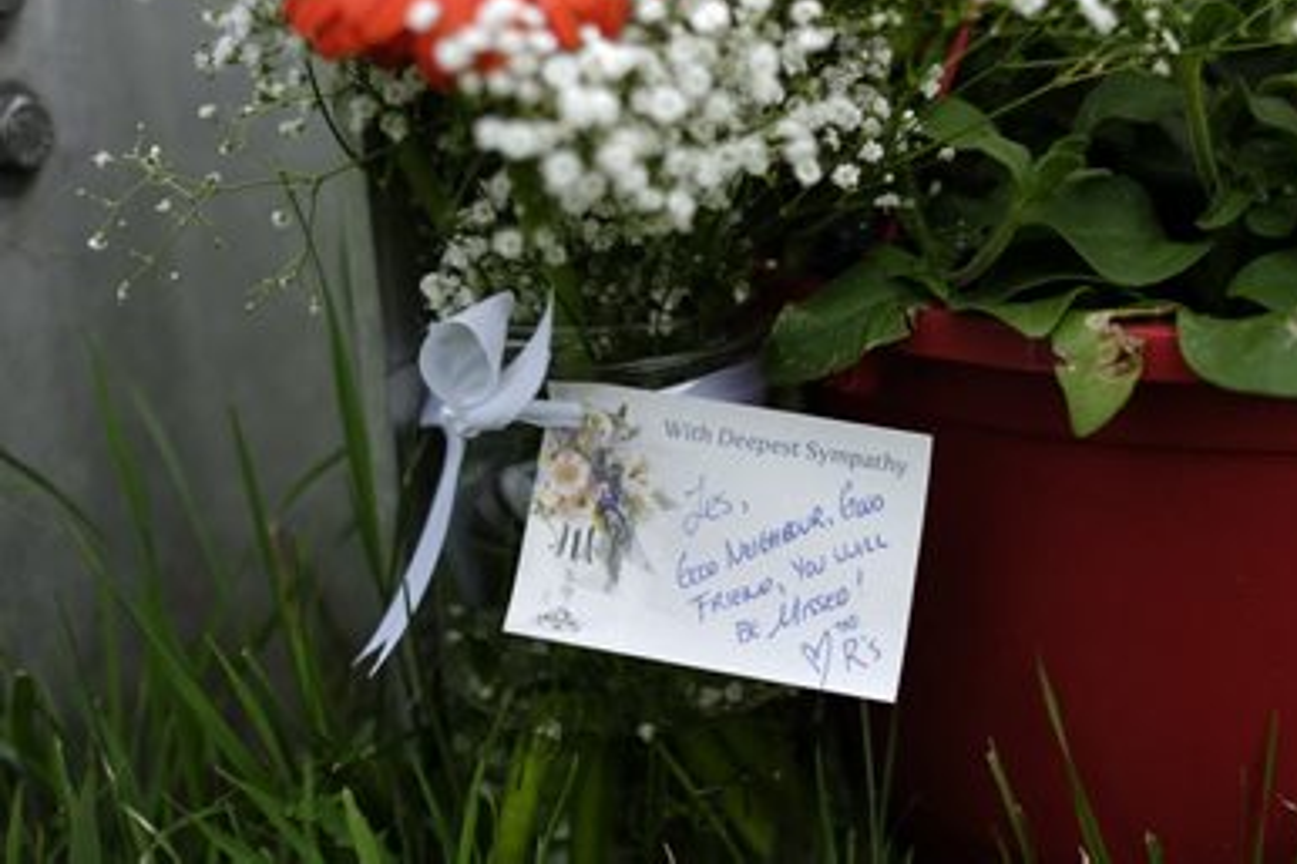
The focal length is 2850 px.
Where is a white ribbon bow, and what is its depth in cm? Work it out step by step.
Pixel: (462, 418)
Opposite edges: (378, 670), (512, 297)
Size in pixels = sqrt((512 - 378)^2 + (670 - 297)^2) = 396 px
Real size ≈ 10.0 cm
Depth = focal length * real size / size in pixels = 2850 * 10.0 / 396 = 72.0 cm
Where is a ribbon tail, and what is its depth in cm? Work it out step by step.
Pixel: (418, 559)
Opposite edges: (374, 670), (465, 442)
Size in pixels = sqrt((465 - 374)^2 + (670 - 442)^2) = 245 px
Real size ≈ 6.4 cm
Depth = focal length * real size / size in pixels = 2850 * 6.4 / 245 = 74.4 cm
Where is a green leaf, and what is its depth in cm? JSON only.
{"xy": [1288, 344], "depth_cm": 70.0}
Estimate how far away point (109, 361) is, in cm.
86.5
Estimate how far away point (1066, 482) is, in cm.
75.3
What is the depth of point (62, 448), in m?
0.851
